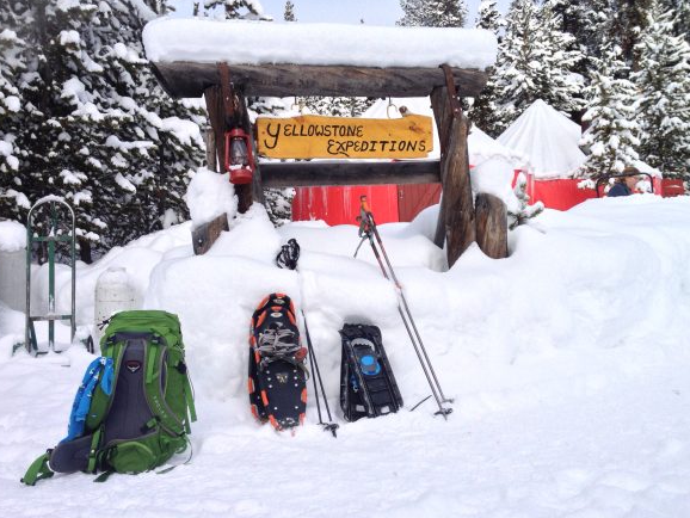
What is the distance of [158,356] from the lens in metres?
3.35

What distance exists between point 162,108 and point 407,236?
28.3ft

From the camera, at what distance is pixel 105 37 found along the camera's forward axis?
12.0m

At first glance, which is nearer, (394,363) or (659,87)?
(394,363)

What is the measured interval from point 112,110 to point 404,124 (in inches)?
301

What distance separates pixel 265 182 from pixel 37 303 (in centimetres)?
580

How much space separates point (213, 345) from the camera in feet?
13.7

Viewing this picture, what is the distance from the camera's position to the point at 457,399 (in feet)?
13.2

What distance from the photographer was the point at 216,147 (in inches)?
197

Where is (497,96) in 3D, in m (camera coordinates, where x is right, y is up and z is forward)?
(8.09, 8.66, 29.77)

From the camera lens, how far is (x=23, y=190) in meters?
10.7

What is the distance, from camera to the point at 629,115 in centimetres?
2065

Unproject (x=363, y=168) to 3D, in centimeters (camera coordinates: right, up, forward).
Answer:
(18, 87, 541)

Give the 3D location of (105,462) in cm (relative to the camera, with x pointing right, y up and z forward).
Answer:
(-131, -111, 305)

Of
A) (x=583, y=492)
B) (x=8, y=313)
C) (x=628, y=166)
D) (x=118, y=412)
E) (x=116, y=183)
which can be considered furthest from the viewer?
(x=628, y=166)

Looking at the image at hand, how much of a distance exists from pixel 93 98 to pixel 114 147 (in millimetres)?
1137

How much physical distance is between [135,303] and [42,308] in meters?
2.20

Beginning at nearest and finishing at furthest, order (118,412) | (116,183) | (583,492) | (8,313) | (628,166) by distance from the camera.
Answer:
1. (583,492)
2. (118,412)
3. (8,313)
4. (116,183)
5. (628,166)

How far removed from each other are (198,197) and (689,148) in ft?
70.1

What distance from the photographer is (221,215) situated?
480cm

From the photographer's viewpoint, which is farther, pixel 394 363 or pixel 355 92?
pixel 355 92

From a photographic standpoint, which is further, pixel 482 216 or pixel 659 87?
pixel 659 87

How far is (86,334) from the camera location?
690 centimetres
